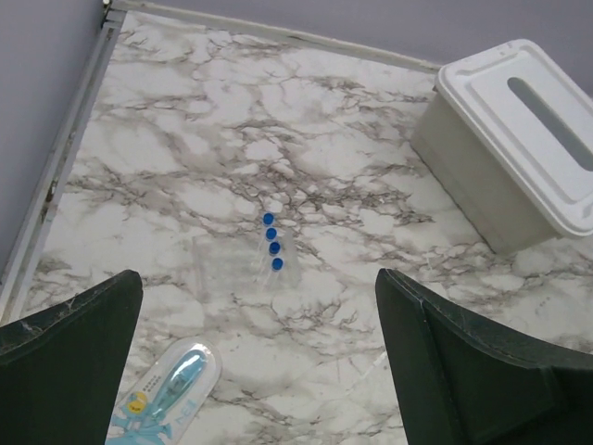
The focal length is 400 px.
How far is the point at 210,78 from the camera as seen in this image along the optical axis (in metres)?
0.667

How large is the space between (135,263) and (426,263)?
41.5cm

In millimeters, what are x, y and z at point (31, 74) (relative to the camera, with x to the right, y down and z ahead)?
(-346, -192, 506)

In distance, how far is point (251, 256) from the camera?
0.551 meters

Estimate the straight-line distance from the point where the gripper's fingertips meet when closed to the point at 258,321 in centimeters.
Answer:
38.5

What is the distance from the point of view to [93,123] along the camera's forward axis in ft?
1.914

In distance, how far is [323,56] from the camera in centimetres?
74.9

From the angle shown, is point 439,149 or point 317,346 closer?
point 317,346

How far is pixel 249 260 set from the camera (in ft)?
1.797

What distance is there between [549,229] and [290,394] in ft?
1.306

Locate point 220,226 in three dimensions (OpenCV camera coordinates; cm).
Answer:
(-10.7, 0.6, 55.9)

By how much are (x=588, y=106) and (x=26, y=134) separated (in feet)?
2.595

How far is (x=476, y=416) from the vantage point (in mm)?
78

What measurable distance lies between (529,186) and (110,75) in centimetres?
63.2

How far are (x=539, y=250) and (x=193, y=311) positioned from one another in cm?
55.8

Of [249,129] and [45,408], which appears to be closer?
[45,408]

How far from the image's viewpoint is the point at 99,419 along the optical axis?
10.9cm

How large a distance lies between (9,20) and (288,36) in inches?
17.90

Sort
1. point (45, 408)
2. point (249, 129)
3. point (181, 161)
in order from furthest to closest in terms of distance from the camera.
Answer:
point (249, 129) → point (181, 161) → point (45, 408)

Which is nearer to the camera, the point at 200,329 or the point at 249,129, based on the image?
the point at 200,329

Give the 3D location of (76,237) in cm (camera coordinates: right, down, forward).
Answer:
(-28.6, 2.0, 50.8)

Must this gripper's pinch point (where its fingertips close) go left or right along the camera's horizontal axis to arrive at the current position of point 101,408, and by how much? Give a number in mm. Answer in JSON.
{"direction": "left", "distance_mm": 42}

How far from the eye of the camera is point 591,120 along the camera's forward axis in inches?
23.09

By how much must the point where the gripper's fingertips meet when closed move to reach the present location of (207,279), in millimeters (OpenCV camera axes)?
(-105, 54, 375)

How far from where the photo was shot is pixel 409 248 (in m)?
0.612

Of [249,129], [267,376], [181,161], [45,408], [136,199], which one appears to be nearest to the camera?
[45,408]

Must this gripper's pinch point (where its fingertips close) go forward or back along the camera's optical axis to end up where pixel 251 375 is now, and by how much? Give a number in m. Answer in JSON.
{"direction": "forward", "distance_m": 0.338}
